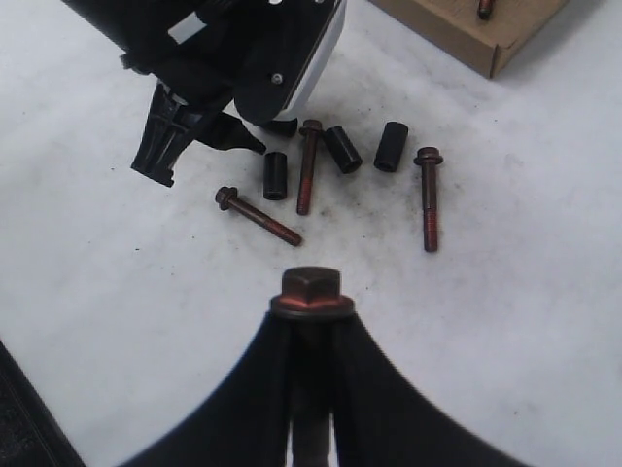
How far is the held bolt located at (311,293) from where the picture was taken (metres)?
0.105 m
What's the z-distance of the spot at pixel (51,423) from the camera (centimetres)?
34.9 cm
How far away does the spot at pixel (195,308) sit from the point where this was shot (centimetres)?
35.5 cm
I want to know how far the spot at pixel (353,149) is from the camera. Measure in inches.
14.0 in
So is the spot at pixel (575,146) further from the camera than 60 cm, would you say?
No
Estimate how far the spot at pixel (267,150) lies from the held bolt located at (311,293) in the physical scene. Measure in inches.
11.4 in
